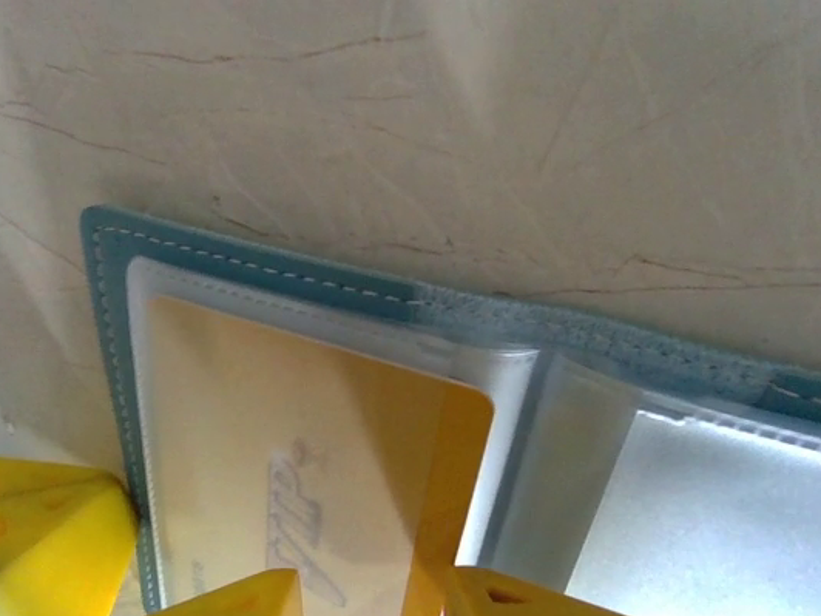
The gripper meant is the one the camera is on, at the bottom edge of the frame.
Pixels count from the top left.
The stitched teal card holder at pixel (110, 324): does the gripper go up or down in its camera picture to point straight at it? Up.
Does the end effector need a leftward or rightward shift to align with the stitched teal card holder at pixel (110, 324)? Left.
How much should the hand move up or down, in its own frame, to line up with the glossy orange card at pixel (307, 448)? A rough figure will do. 2 centimeters up.
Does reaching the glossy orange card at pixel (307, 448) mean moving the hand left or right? Left.
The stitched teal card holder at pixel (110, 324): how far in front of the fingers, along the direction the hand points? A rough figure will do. 3 centimeters.
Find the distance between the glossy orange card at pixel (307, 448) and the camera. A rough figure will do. 10 centimeters.
